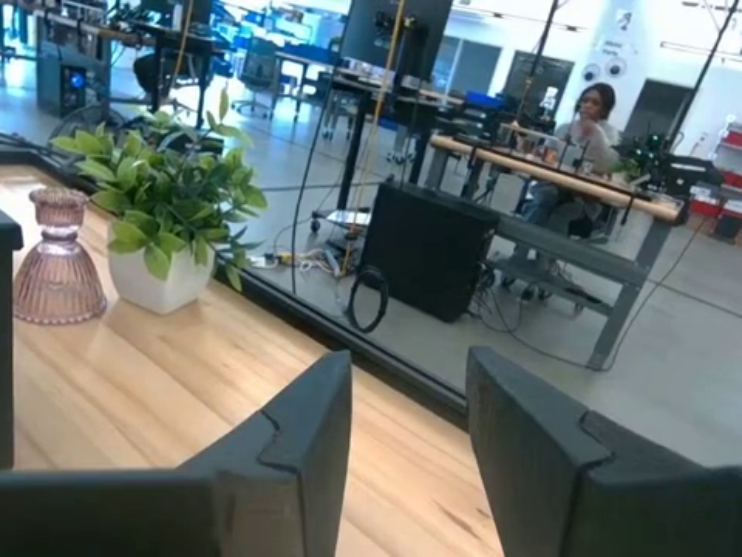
Input: Is the potted plant located at <176, 194> located at the right of the gripper, in this picture?
(A) Yes
(B) No
Output: (B) No
Input: Along the approach axis only, how far from the fingertips to the potted plant located at <176, 194>?
(A) 29 cm
(B) 17 cm
Output: (A) 29 cm
